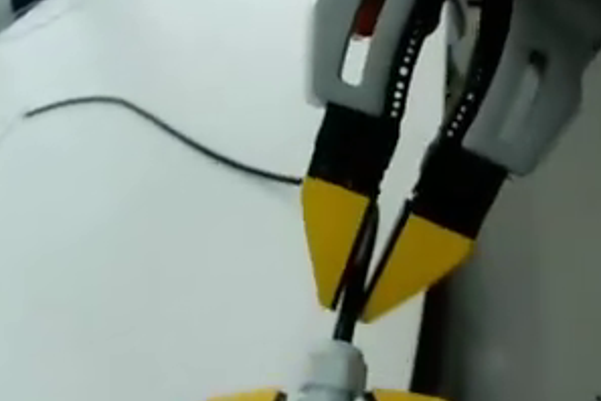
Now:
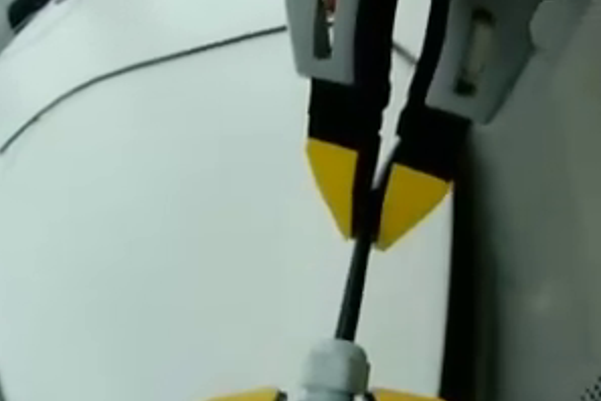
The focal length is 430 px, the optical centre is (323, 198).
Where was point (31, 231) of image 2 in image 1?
[4, 219]
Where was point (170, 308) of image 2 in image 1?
[139, 317]
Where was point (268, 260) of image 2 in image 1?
[243, 283]
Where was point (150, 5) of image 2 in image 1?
[154, 15]
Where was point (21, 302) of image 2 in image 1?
out of view
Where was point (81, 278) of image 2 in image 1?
[51, 274]
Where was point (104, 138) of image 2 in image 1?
[91, 139]
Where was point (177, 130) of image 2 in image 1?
[165, 143]
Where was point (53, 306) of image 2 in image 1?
[18, 298]
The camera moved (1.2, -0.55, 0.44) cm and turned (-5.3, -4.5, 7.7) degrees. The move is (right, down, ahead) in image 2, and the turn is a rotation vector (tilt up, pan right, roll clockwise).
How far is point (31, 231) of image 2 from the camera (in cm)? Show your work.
Same point in image 1: (4, 219)
Lens distortion: too large to triangulate
Depth ≈ 37.7 cm
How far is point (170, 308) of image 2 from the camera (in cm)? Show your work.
Same point in image 1: (139, 317)
Lens distortion: too large to triangulate
Depth ≈ 27.5 cm
